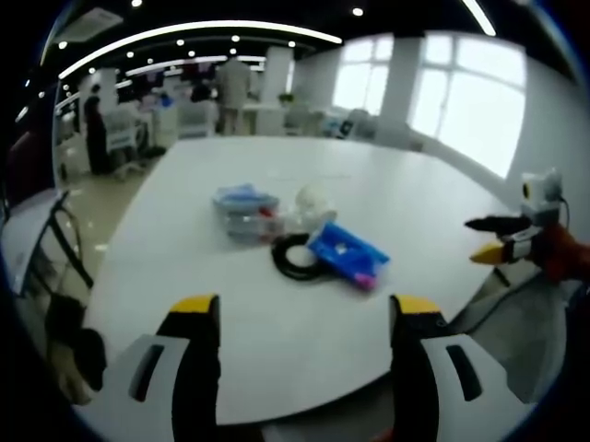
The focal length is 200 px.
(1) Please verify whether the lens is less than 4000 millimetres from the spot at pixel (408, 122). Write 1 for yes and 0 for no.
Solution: 1
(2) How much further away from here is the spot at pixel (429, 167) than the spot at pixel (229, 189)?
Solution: Roughly 734 millimetres.
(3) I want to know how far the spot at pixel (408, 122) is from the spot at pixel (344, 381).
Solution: Roughly 3128 millimetres.
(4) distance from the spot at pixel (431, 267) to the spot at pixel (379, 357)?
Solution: Roughly 253 millimetres.
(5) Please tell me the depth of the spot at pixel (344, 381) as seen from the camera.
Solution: Roughly 171 millimetres.
